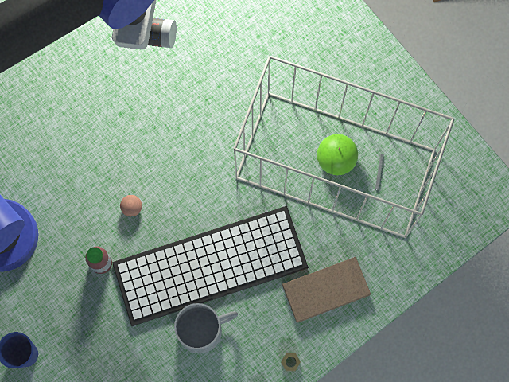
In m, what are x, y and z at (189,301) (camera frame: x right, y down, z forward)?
(-0.124, 0.211, 1.969)

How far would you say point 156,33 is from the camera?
1727 mm

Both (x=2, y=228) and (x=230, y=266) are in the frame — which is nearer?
(x=2, y=228)

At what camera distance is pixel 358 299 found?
1.98 metres

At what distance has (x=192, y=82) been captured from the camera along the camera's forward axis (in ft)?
6.87

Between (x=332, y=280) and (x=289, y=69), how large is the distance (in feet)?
1.46

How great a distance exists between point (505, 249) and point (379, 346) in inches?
17.17

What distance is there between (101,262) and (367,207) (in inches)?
20.89

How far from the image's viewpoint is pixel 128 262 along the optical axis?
1.99 metres

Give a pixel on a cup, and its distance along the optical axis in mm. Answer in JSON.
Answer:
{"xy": [17, 351], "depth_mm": 1958}

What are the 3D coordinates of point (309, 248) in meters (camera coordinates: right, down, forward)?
(0.108, 0.113, 2.011)

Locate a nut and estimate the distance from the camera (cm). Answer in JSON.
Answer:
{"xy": [293, 356], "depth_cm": 194.3}

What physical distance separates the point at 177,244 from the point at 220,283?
0.11 m

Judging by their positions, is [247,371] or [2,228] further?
[247,371]

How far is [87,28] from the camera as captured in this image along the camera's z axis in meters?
2.12

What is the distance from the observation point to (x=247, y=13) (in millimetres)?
2131

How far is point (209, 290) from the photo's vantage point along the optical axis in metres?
1.97

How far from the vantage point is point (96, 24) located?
2125mm
